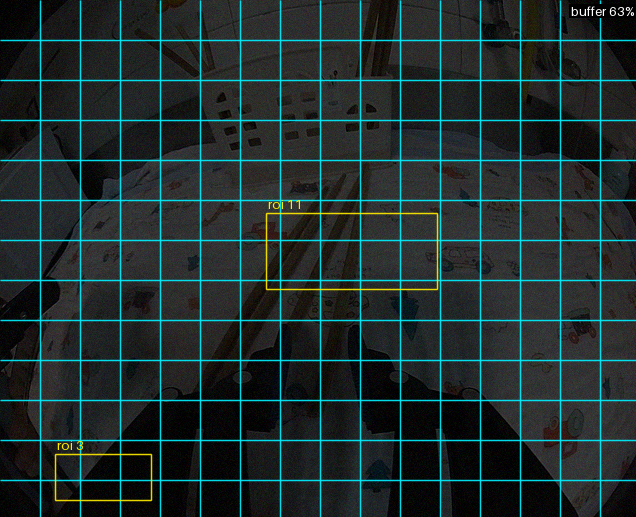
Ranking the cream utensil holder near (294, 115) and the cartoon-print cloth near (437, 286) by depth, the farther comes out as the cream utensil holder.
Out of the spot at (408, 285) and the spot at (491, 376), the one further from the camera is the spot at (408, 285).
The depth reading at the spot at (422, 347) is 12.7 cm.
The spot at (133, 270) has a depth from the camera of 20.5 cm.
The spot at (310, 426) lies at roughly 10.9 cm from the camera.
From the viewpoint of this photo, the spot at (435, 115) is 28.0 cm away.
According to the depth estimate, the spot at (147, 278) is 19.4 cm from the camera.
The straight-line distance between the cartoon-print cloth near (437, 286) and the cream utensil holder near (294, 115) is 19.6 cm.
